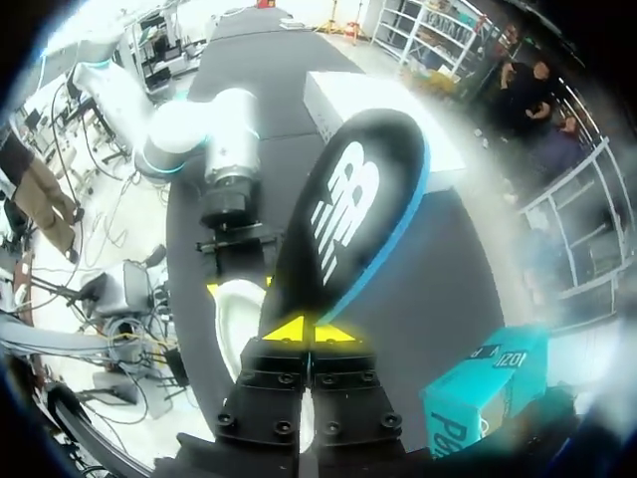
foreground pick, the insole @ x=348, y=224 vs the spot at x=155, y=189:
the insole @ x=348, y=224
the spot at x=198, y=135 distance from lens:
0.280 m
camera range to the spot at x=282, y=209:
0.385 m
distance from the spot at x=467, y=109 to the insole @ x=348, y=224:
3.789 m
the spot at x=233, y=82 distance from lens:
0.538 m
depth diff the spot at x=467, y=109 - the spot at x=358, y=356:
2.051 m
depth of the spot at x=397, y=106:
0.410 m
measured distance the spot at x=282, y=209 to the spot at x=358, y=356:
0.336 m
